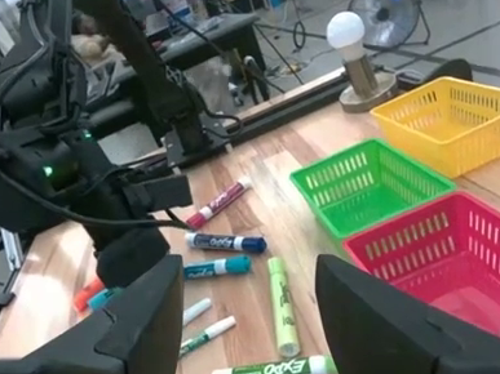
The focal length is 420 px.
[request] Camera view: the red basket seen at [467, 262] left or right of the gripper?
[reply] right
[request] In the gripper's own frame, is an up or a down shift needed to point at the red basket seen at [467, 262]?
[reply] down
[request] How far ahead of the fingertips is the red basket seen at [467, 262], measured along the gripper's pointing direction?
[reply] 8.7in
